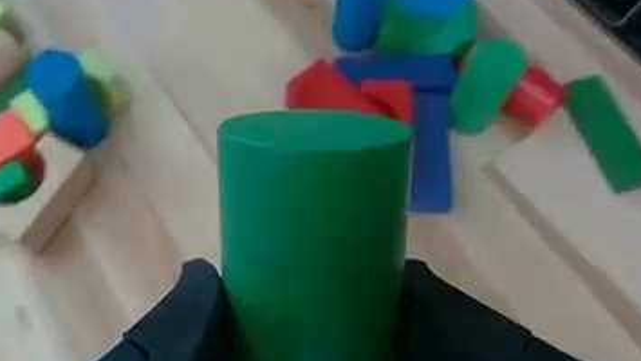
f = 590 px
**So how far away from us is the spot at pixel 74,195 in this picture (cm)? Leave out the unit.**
32.6

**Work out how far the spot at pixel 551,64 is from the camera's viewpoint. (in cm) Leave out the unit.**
40.6

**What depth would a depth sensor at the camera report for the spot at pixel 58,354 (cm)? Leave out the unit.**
29.6

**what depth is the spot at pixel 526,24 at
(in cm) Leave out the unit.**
41.9

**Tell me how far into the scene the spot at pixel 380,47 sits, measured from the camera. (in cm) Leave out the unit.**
39.1

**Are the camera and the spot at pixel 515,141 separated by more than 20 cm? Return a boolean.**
true

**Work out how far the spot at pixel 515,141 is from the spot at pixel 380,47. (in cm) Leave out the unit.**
10.3

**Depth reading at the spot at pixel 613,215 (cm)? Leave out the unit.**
36.2

